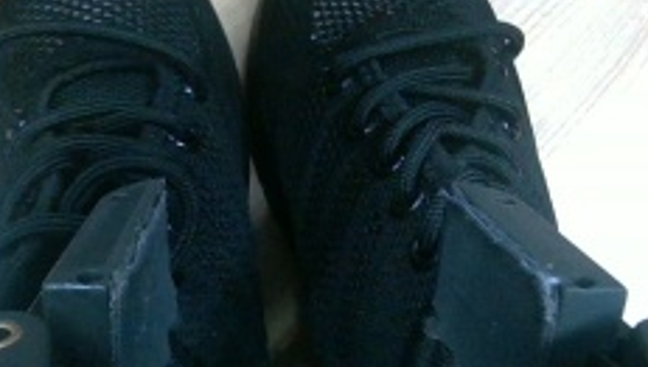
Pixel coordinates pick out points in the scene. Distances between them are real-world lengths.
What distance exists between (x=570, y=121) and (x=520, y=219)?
0.197 m

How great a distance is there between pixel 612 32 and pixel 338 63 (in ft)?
0.502

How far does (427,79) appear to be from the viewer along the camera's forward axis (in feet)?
0.631

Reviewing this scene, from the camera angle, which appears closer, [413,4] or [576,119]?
[413,4]

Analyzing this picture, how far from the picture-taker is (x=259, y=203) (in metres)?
0.240

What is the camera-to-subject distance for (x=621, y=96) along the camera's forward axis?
0.279 metres

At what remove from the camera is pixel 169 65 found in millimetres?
170

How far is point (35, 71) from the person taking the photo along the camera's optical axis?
0.555 feet

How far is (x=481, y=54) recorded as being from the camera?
20.1cm

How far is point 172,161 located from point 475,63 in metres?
0.101

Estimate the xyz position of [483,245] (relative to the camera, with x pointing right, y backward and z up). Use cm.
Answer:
(2.2, -8.9, -0.9)

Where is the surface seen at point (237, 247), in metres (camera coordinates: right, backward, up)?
(-0.025, -0.168, -0.018)

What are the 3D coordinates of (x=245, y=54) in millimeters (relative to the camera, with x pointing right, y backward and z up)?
(-34, -260, 55)

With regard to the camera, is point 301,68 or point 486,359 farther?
point 301,68

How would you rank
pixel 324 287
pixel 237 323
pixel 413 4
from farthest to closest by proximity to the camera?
pixel 413 4, pixel 324 287, pixel 237 323

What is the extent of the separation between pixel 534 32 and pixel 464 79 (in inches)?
4.18

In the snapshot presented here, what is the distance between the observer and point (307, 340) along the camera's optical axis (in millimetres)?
226

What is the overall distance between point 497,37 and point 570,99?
3.25 inches

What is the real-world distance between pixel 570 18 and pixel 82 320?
273mm

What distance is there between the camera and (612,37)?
0.288m

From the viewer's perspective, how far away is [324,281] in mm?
187

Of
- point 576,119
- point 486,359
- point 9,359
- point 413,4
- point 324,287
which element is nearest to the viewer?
point 9,359

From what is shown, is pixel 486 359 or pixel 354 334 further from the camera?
pixel 354 334
